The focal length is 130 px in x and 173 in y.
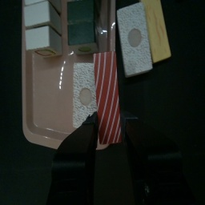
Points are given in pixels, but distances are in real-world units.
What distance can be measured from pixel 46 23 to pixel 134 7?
5.07 inches

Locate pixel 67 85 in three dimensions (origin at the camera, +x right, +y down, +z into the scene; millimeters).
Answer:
(-58, -22, 209)

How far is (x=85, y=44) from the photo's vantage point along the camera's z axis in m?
0.168

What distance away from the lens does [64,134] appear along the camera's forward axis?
20.9 centimetres

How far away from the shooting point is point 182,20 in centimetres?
19.3

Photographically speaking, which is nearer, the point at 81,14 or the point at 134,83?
the point at 81,14

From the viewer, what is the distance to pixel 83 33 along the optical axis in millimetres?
165

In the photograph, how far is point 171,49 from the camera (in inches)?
7.73

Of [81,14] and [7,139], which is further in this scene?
[7,139]

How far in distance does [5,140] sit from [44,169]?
0.088 meters

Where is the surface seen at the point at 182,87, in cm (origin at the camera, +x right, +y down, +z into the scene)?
(12.5, -1.8, 19.6)

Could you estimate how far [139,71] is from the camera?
18.6cm

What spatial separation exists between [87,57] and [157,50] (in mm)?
109

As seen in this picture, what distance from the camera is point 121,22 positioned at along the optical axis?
189mm

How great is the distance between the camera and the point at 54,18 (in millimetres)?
184

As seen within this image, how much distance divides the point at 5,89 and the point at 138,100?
24.0cm

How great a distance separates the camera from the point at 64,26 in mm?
206

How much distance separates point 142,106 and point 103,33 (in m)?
0.109

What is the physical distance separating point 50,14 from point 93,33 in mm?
66

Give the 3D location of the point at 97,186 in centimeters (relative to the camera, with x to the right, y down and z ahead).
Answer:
(-0.9, 10.8, 21.5)
